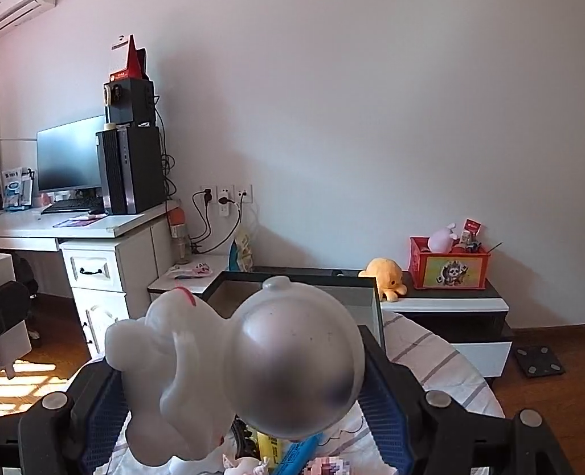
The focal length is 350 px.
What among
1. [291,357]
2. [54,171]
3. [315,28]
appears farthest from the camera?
[54,171]

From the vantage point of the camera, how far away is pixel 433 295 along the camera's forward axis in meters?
1.291

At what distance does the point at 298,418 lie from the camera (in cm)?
8.0

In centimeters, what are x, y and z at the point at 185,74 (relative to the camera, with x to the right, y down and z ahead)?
(-48.0, -76.8, 146.6)

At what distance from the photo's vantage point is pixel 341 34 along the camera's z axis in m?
1.335

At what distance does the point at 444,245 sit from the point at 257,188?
0.849m

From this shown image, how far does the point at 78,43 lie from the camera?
4.863ft

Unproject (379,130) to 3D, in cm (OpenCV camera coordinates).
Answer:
(38.0, -45.3, 142.2)

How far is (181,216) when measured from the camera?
154.5 cm

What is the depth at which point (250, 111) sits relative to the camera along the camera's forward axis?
4.838 ft

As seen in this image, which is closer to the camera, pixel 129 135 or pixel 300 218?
pixel 129 135

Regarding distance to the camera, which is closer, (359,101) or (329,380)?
(329,380)

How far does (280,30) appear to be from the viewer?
1363mm

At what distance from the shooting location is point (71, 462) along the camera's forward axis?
4.8 centimetres

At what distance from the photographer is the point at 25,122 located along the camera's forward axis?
1.655 meters

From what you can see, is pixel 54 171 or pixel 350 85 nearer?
pixel 350 85

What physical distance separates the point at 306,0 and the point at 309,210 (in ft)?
3.167

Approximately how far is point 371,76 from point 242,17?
63.5 cm

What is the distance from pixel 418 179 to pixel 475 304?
57.9cm

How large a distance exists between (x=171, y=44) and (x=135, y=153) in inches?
24.11

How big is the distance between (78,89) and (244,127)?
3.321ft

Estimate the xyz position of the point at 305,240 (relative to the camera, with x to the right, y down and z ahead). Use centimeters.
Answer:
(5.7, 1.2, 159.1)

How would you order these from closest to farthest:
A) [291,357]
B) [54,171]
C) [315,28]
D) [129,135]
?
[291,357] < [129,135] < [315,28] < [54,171]
